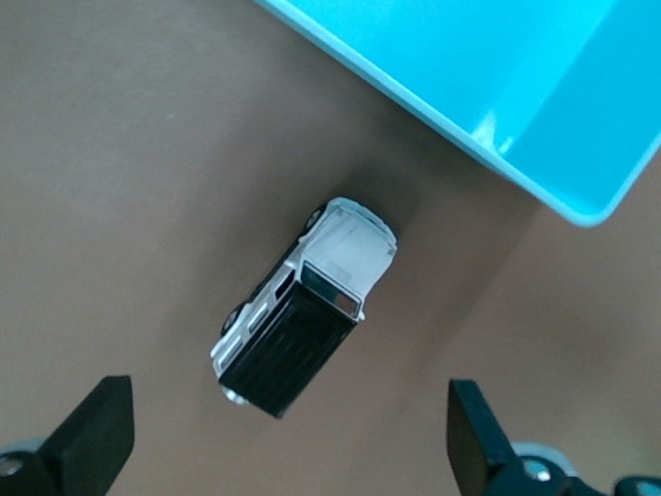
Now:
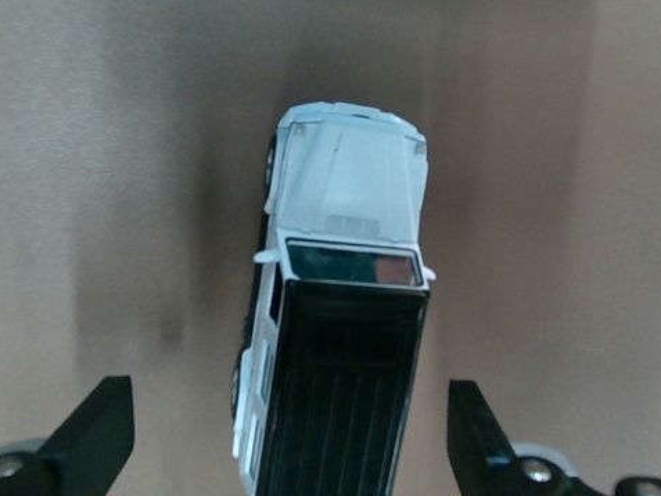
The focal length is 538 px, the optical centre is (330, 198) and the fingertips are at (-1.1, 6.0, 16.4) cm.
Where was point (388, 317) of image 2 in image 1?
[332, 325]
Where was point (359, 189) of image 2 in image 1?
[351, 256]
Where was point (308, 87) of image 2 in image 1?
[354, 189]
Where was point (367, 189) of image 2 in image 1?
[355, 258]
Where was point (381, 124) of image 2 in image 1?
[379, 230]
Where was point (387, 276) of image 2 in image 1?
[341, 305]
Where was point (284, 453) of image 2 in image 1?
[249, 360]
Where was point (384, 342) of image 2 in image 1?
[323, 335]
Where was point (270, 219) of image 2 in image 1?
[300, 245]
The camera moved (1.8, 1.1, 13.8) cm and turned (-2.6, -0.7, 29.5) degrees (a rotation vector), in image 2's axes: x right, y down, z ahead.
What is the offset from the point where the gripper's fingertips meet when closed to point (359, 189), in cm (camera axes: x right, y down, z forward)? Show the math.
Same point in image 1: (351, 256)
Lens distortion: small
With the camera's turn undone = (351, 256) rotated by (2.6, 0.7, -29.5) degrees = (377, 213)
Disparity in y = 213 - 189 = 24 px
Pixels from centre = 213 - 198 = 15 px
Depth = (focal length × move down - pixels from centre × move ahead) / disparity = (538 × 1.1 - 15 × 13.8) / 24 = (591.8 - 207) / 24 = 384.8 / 24 = 16.0 cm
Right of the camera = (x - centre x) × depth / focal length = (359 - 330) × 16.0 / 538 = 0.9 cm
Down from the camera = (y - centre y) × depth / focal length = (189 - 198) × 16.0 / 538 = -0.3 cm
From the fingertips = (right, down, depth) - fingertips = (0.9, -0.3, 16.0) - (-1.1, 6.0, 16.4) = (2.0, -6.3, -0.4) cm
Would closing now pinch that exact spot? no
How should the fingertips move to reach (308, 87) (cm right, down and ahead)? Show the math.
Same point in image 1: (354, 189)
Lens distortion: small
With the camera's turn undone = (354, 189) rotated by (2.6, 0.7, -29.5) degrees = (347, 153)
Disparity in y = 153 - 87 = 66 px
Pixels from centre = 153 - 198 = -45 px
Depth = (focal length × move down - pixels from centre × move ahead) / disparity = (538 × 1.1 - (-45) × 13.8) / 66 = (591.8 - (-621)) / 66 = 1212.8 / 66 = 18.4 cm
Right of the camera = (x - centre x) × depth / focal length = (308 - 330) × 18.4 / 538 = -0.8 cm
Down from the camera = (y - centre y) × depth / focal length = (87 - 198) × 18.4 / 538 = -3.8 cm
From the fingertips = (right, down, depth) - fingertips = (-0.8, -3.8, 18.4) - (-1.1, 6.0, 16.4) = (0.3, -9.8, 2.0) cm
Would closing now pinch that exact spot? no
